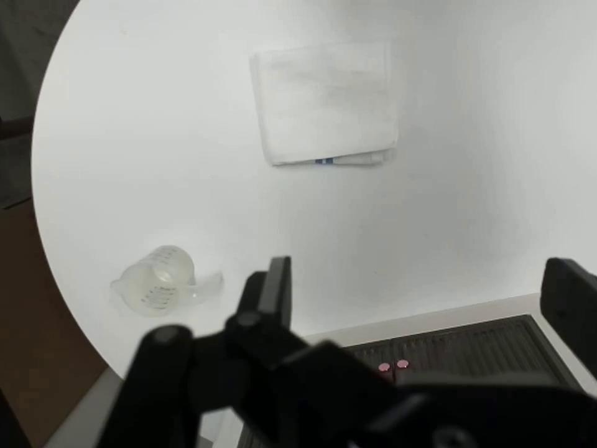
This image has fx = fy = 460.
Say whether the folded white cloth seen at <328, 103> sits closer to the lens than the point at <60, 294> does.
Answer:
yes
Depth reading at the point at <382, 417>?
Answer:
around 7.8 cm
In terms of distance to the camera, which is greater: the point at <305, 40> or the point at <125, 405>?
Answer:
the point at <305, 40>
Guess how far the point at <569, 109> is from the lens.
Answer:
around 55.9 cm
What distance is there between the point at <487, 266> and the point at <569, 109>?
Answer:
around 23.5 cm
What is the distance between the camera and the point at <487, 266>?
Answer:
around 64.7 cm
